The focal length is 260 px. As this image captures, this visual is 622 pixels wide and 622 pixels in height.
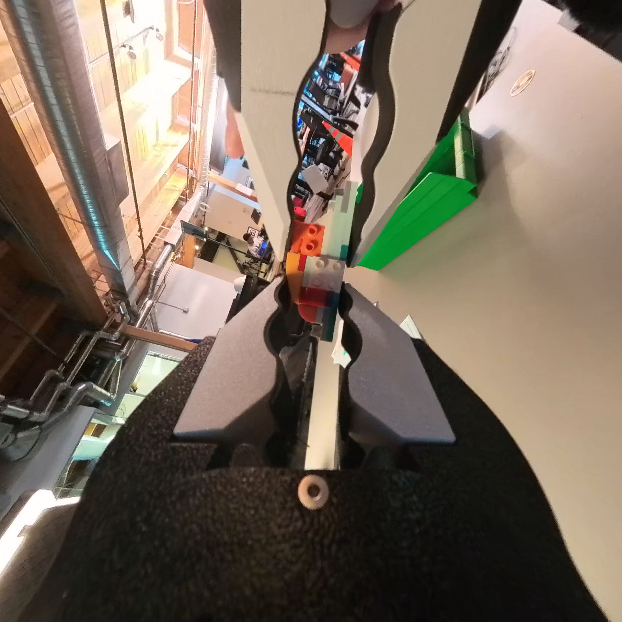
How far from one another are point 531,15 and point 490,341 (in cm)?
58.0

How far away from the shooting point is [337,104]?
481.7 cm

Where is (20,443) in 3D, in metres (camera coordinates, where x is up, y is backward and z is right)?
(-1.655, -3.271, -3.636)

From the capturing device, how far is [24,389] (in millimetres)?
3674

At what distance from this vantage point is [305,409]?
2.654m

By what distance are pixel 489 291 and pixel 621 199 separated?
139 mm

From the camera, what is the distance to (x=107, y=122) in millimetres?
3403

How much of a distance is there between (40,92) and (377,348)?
3076 mm

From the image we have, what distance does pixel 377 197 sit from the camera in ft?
0.364

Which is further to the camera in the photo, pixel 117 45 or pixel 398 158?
pixel 117 45

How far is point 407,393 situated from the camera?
0.074 meters

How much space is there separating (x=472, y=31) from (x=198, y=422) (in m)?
0.142

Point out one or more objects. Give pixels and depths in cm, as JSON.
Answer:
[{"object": "lego model", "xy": [319, 269], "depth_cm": 12.5}, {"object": "metal duct", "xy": [67, 141], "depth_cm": 216.2}, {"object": "green tray", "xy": [434, 205], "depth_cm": 43.8}, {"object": "table", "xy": [504, 302], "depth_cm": 32.4}]

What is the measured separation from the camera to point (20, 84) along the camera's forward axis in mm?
2428

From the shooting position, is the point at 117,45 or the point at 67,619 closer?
the point at 67,619

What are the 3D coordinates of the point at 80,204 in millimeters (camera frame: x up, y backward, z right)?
(1099, -2704, -2388)

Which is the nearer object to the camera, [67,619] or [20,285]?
[67,619]

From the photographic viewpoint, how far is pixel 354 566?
4.1cm
